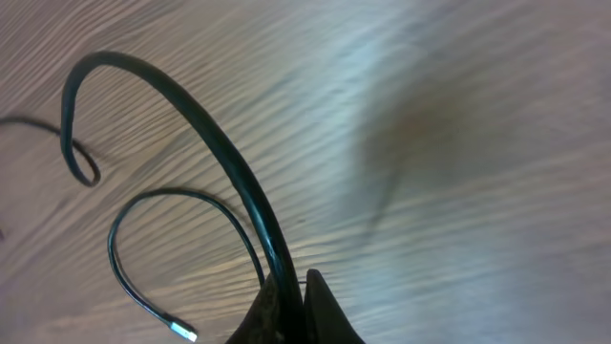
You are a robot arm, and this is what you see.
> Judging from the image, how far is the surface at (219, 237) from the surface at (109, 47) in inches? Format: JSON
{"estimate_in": 7.2}
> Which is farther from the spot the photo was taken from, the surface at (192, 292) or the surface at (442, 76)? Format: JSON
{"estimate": "surface at (192, 292)"}
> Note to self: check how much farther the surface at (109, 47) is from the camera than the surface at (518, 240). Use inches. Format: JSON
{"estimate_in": 1.4}
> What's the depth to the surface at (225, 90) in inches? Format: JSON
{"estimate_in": 9.3}
